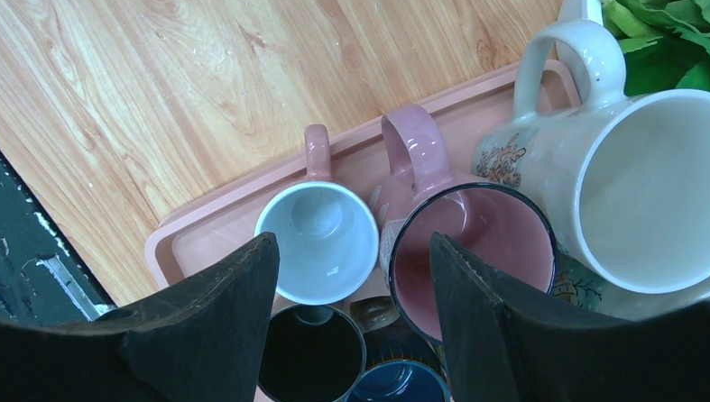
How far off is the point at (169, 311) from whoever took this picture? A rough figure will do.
7 centimetres, roughly.
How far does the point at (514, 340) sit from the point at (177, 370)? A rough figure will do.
Around 6 centimetres, point to point.
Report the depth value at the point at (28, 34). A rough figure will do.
It's about 27 centimetres away.
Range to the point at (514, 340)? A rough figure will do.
Roughly 7 centimetres from the viewpoint.
